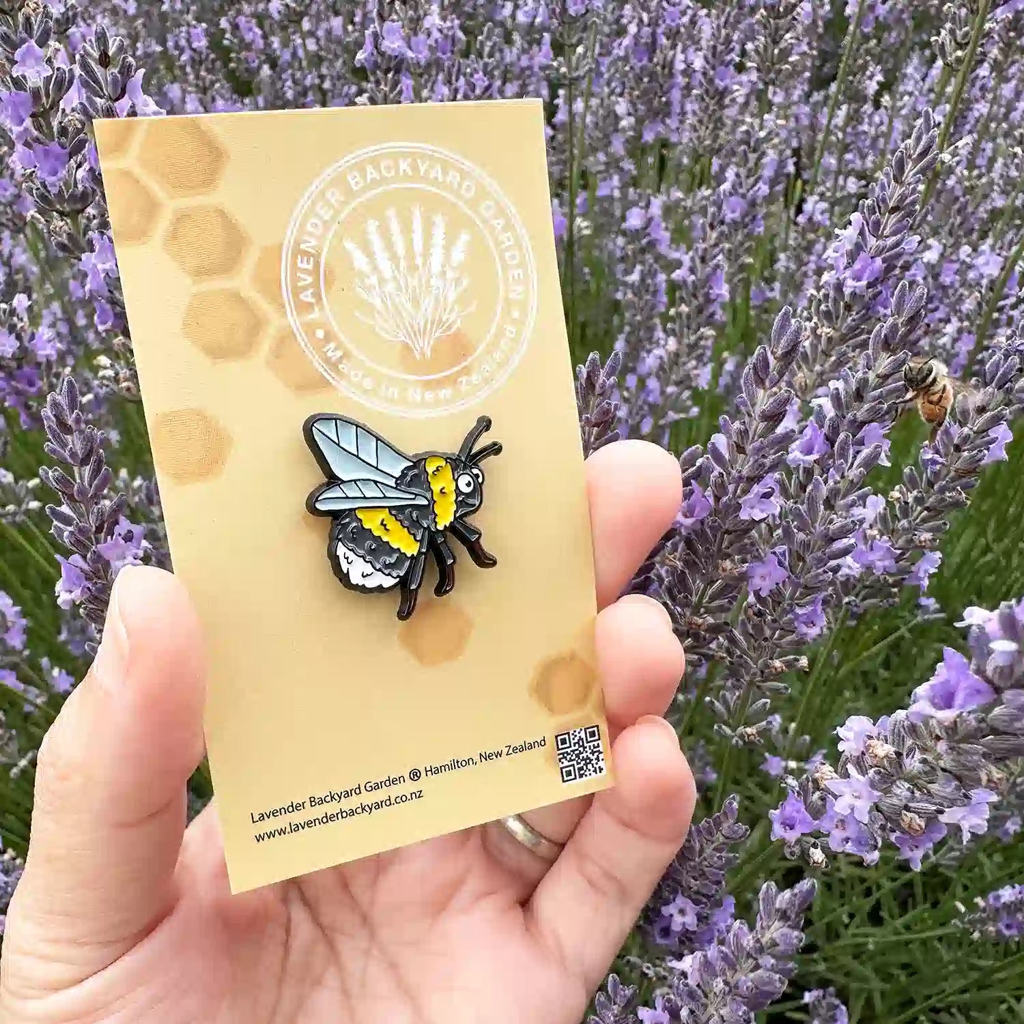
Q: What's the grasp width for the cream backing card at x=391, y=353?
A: 4.9 centimeters
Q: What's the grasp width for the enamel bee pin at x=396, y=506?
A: 2.5 centimeters
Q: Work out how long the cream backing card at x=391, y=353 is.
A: 8.6 centimeters
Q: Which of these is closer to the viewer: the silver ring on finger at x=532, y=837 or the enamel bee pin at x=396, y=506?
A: The enamel bee pin
